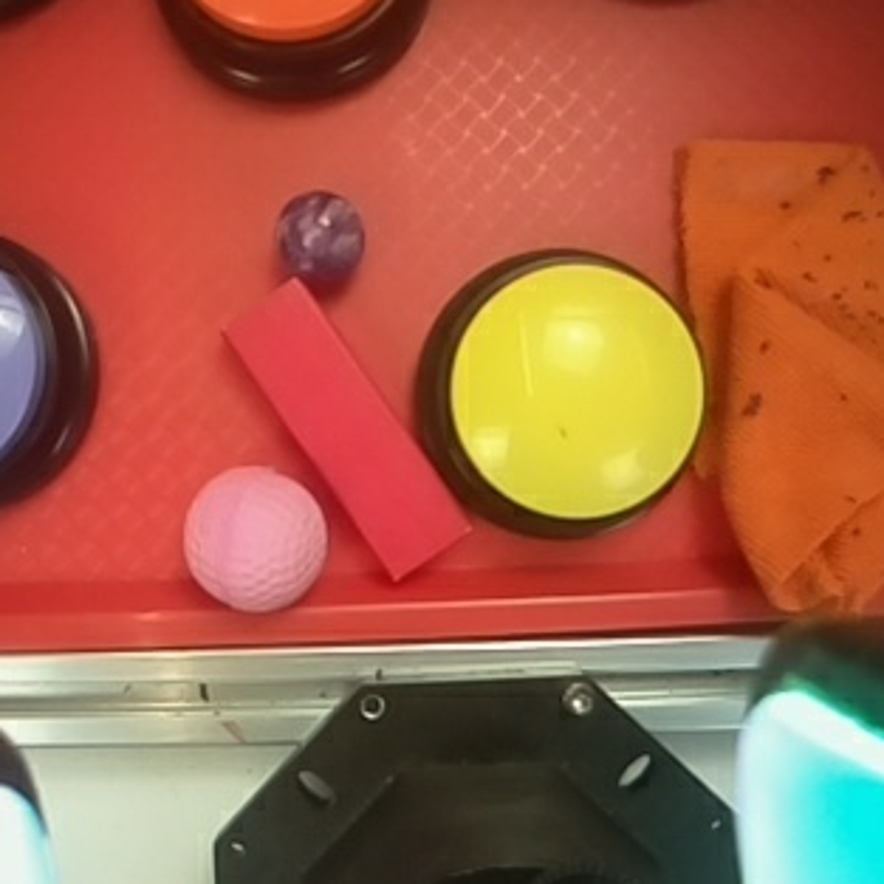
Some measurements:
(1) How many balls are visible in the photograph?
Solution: There are two balls visible in the photograph.
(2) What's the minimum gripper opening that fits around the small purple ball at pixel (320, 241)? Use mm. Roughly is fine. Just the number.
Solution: 27
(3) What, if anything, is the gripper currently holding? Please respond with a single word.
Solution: Nothing
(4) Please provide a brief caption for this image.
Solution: Assorted colourful objects on a red tray
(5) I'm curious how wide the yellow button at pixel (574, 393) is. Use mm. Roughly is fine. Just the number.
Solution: 82
